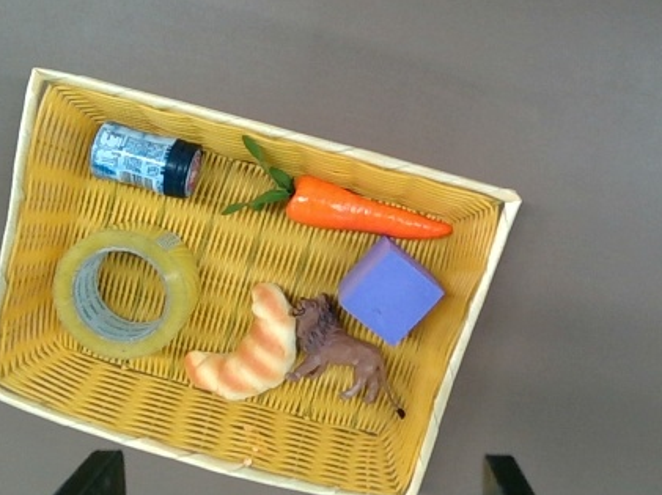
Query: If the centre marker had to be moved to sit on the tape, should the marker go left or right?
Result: left
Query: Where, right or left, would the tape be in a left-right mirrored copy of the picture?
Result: right
